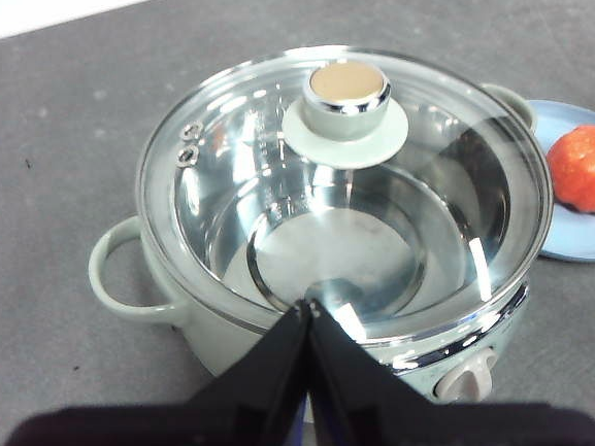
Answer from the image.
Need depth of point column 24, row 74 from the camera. About 60.0 centimeters from the camera.
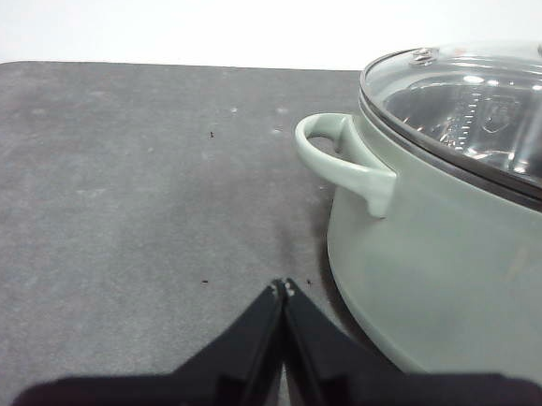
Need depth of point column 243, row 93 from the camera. About 63.8 centimeters from the camera.
